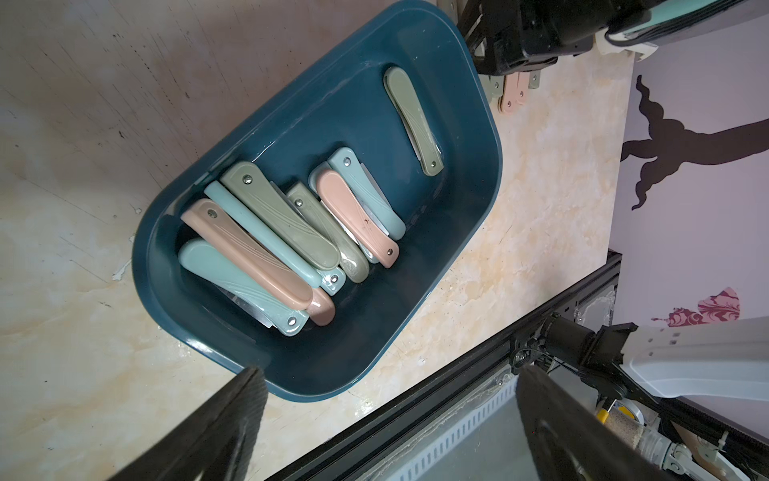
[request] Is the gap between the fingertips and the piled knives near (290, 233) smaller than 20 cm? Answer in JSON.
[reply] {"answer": true}
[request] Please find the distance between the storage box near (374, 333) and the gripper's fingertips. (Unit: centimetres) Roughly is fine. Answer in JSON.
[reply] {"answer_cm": 11}
